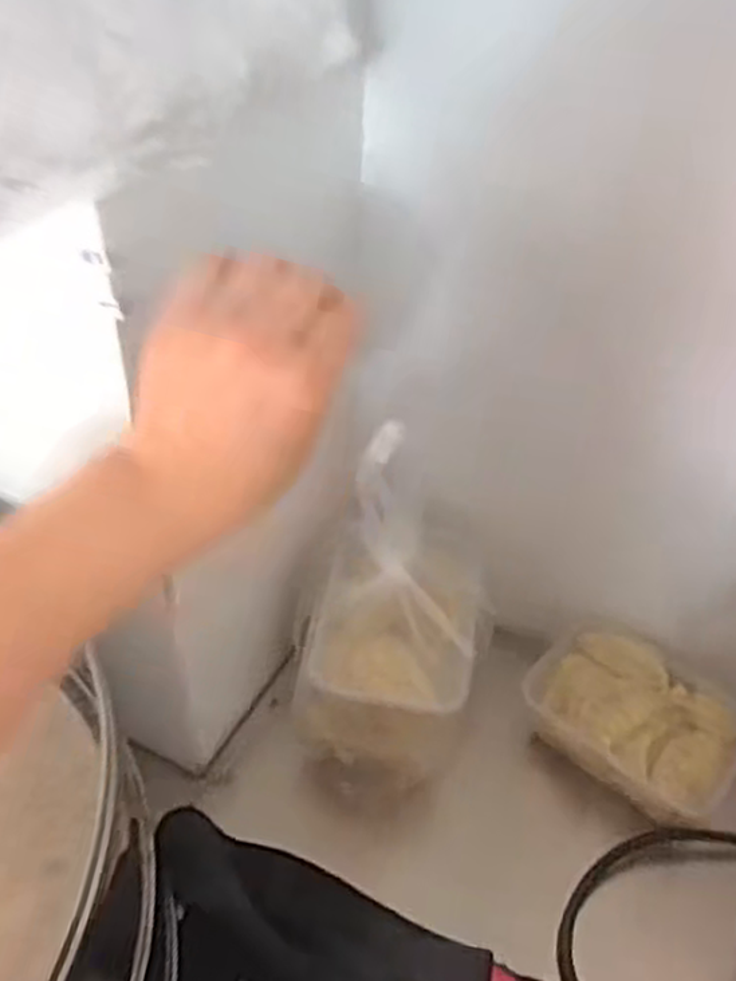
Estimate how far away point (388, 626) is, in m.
0.617
